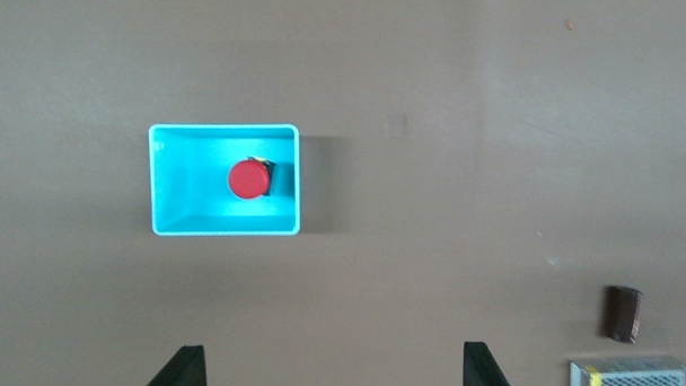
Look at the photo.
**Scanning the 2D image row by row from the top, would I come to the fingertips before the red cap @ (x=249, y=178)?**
No.

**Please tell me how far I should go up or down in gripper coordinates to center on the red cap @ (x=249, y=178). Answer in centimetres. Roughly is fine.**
Up 5 centimetres.

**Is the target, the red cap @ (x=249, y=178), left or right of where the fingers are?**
Left.

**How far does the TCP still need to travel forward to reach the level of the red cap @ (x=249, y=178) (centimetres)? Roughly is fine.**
26 centimetres.

